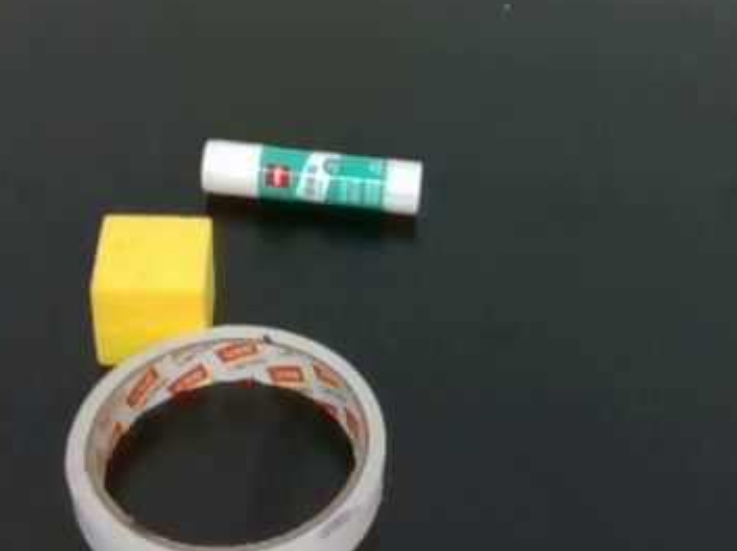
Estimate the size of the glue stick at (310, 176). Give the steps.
True span ≈ 8.7 cm
Endpoints: (203, 165), (419, 189)
Span in the image = √((419 − 203)² + (189 − 165)²) = 217 px
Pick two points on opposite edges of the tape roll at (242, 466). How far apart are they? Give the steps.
True span ≈ 9.6 cm
Endpoints: (65, 466), (385, 466)
Span in the image = 385 − 65 = 320 px
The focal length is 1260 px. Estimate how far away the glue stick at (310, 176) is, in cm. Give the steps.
Distance = focal length × true span ÷ span in the image = 1260 × 8.7 ÷ 217 = 50.5 cm
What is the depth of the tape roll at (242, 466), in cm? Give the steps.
Distance = focal length × true span ÷ span in the image = 1260 × 9.6 ÷ 320 = 37.8 cm
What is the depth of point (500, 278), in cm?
49.4
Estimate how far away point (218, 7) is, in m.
0.619
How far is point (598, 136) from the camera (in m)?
0.573
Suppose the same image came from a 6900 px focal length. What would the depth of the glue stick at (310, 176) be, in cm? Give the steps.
Distance = focal length × true span ÷ span in the image = 6900 × 8.7 ÷ 217 = 276.6 cm
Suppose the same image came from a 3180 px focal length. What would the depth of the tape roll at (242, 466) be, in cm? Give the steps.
Distance = focal length × true span ÷ span in the image = 3180 × 9.6 ÷ 320 = 95.4 cm
